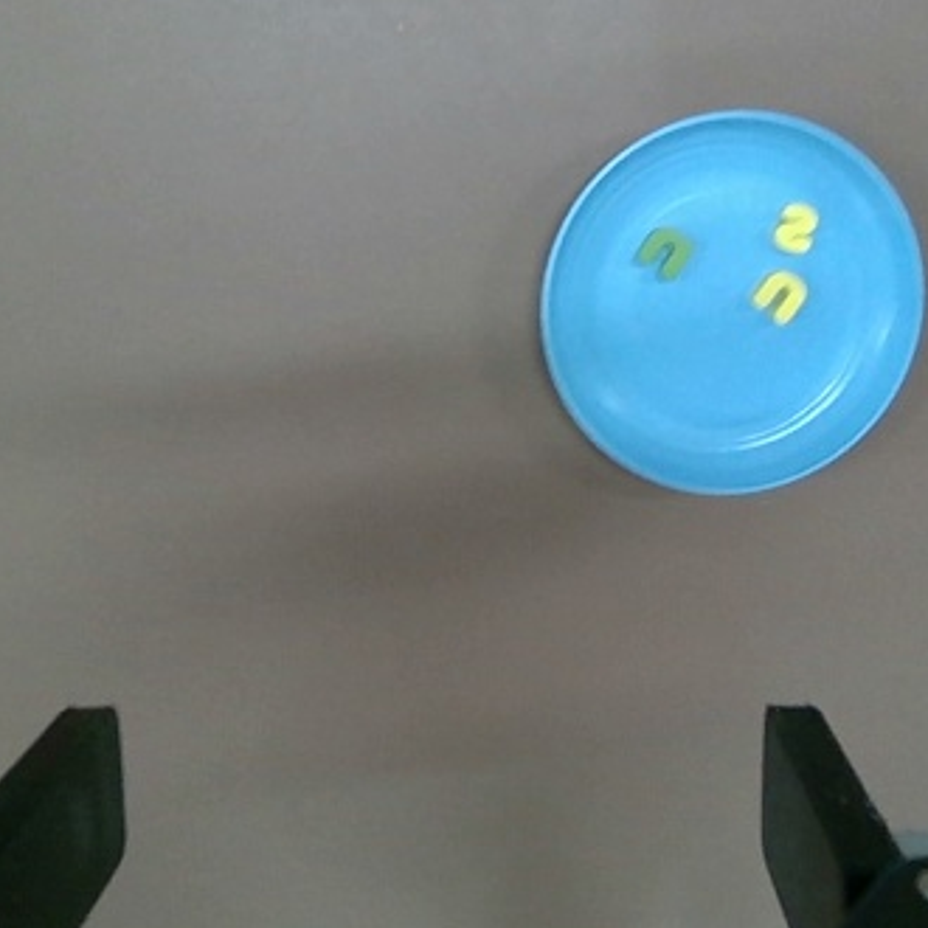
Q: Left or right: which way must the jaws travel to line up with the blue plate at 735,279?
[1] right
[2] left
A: [1]
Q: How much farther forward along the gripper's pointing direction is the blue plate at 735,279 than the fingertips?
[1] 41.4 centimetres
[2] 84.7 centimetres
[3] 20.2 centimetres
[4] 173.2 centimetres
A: [1]
